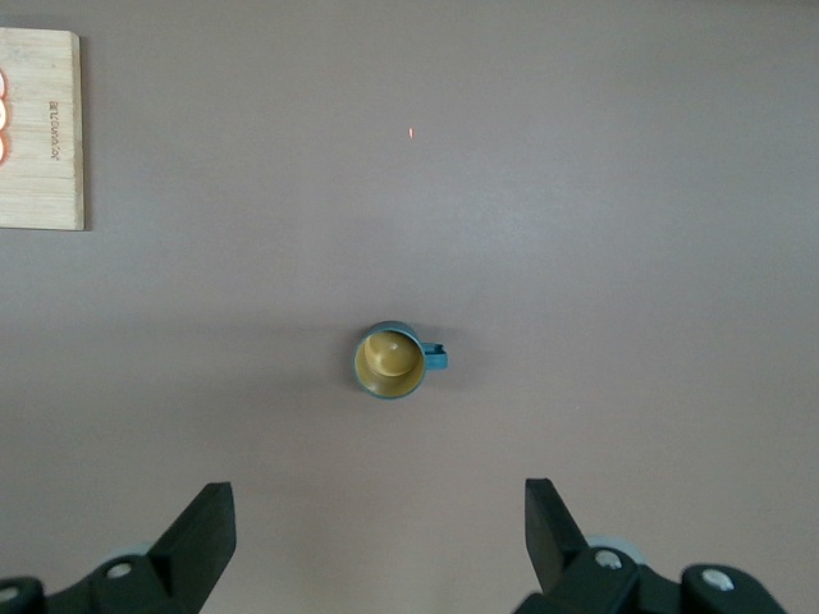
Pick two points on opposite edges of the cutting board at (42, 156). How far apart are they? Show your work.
True size ≈ 23.5 cm
Edges: (42, 31), (42, 228)
Size in the image = 228 - 31 = 197 px
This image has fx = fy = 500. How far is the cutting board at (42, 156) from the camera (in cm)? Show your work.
Distance = focal length · true size / size in the image = 500 · 23.5 / 197 = 59.6 cm
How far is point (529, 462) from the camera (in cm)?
66.1
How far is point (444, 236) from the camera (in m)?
0.63
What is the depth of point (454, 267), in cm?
63.5
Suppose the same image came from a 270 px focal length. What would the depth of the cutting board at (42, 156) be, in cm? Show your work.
Distance = focal length · true size / size in the image = 270 · 23.5 / 197 = 32.2 cm
